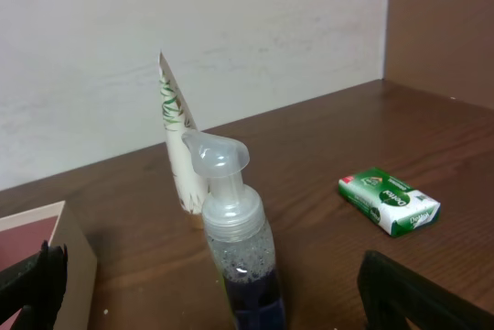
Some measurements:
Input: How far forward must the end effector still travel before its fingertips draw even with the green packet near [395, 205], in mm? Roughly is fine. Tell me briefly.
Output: Roughly 184 millimeters.
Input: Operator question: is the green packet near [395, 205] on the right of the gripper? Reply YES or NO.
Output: YES
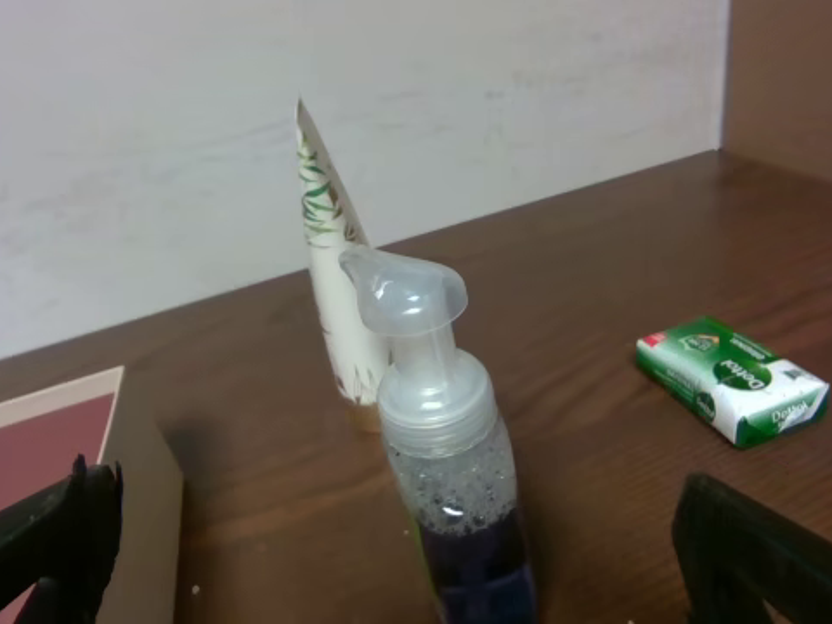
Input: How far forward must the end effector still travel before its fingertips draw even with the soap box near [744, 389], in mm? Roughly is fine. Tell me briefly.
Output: Roughly 184 millimeters.
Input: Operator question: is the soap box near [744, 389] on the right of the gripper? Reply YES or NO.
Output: YES
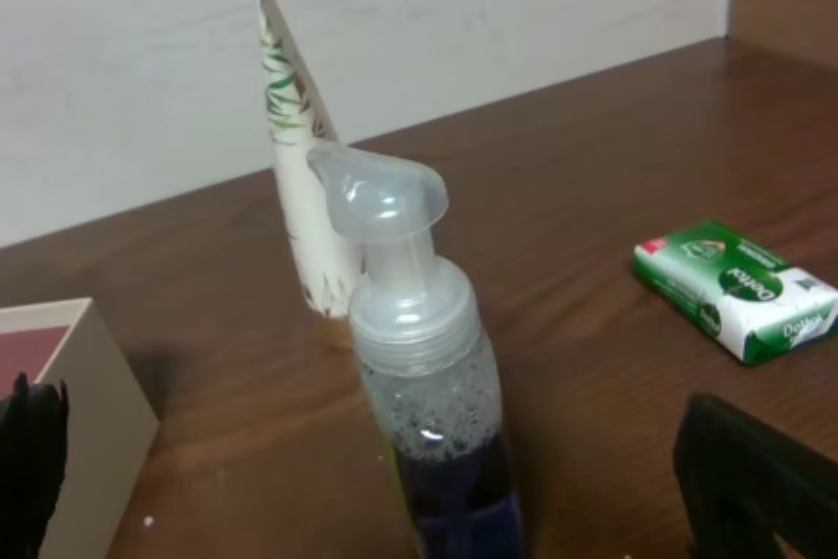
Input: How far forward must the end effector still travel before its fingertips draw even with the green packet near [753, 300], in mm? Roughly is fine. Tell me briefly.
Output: Roughly 184 millimeters.
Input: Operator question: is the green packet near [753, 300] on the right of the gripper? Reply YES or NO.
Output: YES
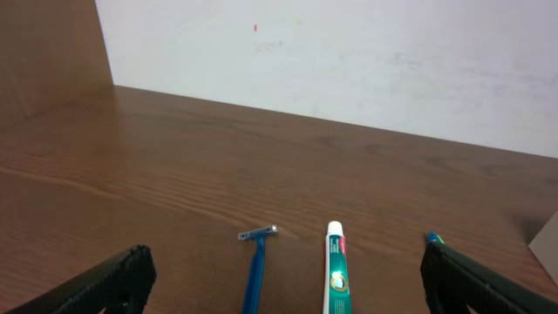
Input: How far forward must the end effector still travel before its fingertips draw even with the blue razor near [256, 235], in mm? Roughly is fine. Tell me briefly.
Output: Roughly 177 millimeters.
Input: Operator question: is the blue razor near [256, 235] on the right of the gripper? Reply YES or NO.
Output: NO
